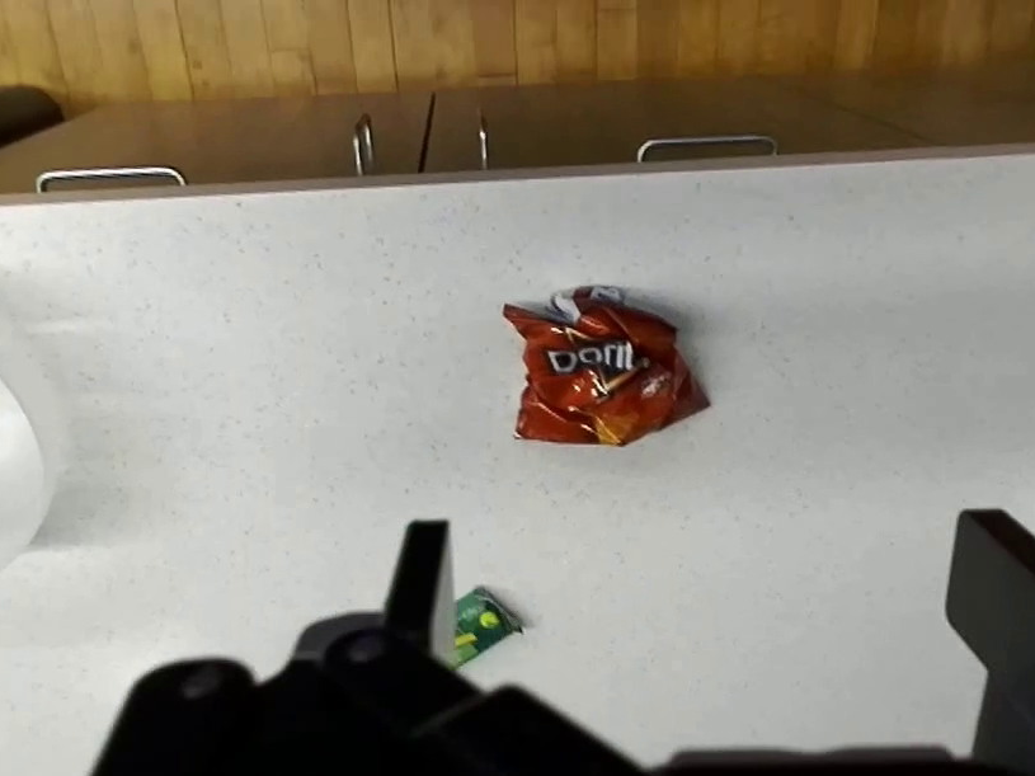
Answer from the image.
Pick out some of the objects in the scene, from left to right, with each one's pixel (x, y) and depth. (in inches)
1. green snack wrapper: [483, 621]; 27.3 in
2. red Doritos chip bag: [601, 370]; 22.7 in

